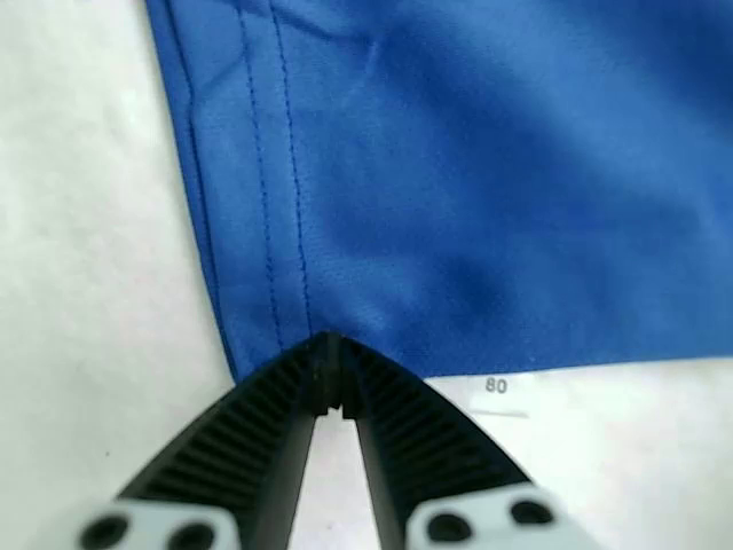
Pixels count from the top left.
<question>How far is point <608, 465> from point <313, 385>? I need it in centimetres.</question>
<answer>7.9 cm</answer>
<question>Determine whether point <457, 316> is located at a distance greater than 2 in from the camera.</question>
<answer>yep</answer>
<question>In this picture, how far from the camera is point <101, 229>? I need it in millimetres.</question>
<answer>131 mm</answer>
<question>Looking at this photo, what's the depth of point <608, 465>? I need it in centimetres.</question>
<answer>13.1 cm</answer>
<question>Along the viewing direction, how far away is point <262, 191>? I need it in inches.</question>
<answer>4.9 in</answer>
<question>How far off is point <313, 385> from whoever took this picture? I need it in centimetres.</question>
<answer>11.1 cm</answer>
